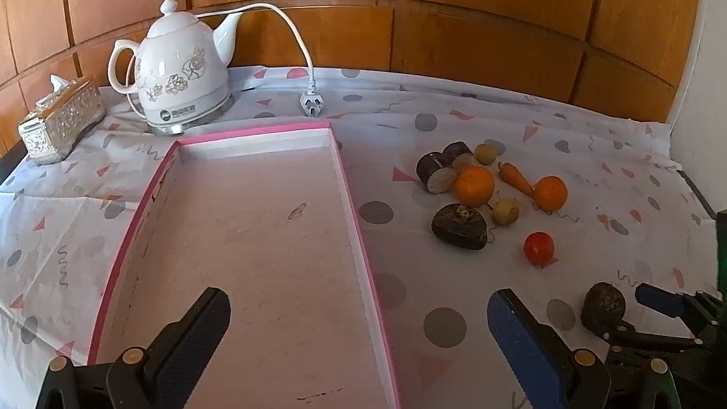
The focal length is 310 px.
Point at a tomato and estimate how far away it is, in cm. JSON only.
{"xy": [537, 246], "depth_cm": 23.0}
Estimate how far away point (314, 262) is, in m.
0.226
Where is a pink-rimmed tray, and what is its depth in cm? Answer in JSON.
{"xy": [250, 214], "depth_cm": 26.2}
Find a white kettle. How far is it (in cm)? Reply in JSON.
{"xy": [183, 58], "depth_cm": 33.6}
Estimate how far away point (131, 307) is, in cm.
17.7
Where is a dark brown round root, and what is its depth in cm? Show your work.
Pixel: (434, 173)
Edge pixels: (422, 156), (449, 190)
Size in the image = √((449 - 422)² + (190 - 156)²) = 43 px
True size ≈ 4.2 cm
Depth = focal length × true size / size in the image = 310 × 4.2 / 43 = 30.3 cm
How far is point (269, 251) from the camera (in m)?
0.231
